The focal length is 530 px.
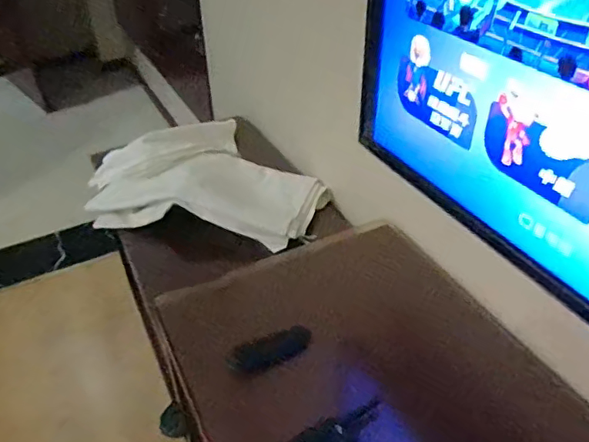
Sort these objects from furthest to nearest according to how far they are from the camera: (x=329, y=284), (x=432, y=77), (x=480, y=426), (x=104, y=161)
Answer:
1. (x=104, y=161)
2. (x=329, y=284)
3. (x=480, y=426)
4. (x=432, y=77)

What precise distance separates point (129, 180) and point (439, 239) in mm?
805

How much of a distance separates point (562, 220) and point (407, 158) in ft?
0.81

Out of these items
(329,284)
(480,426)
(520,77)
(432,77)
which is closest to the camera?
(520,77)

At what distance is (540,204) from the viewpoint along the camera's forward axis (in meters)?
0.59

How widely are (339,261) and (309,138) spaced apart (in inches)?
23.54

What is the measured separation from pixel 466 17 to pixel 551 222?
9.61 inches

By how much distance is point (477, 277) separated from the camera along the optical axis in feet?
4.02

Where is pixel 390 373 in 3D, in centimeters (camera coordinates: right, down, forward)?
(16.5, 26.2, 92.1)

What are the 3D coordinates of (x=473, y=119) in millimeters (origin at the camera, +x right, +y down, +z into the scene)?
(211, -120, 638)

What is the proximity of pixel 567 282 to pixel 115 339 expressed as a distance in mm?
1523

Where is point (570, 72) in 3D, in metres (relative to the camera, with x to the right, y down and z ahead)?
(0.255, -0.138, 0.509)

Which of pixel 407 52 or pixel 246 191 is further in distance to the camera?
pixel 246 191

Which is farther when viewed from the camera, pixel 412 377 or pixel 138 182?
pixel 138 182

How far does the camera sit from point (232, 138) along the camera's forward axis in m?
1.51

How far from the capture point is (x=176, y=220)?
4.100 feet

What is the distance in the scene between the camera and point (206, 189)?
125.4 cm

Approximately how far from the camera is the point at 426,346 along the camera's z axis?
0.92 meters

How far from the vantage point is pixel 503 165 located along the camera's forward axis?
2.028 ft

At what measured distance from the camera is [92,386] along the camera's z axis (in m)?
1.76

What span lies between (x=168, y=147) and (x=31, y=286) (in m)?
0.83

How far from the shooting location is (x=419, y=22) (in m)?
0.68

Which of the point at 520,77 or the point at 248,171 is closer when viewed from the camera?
the point at 520,77
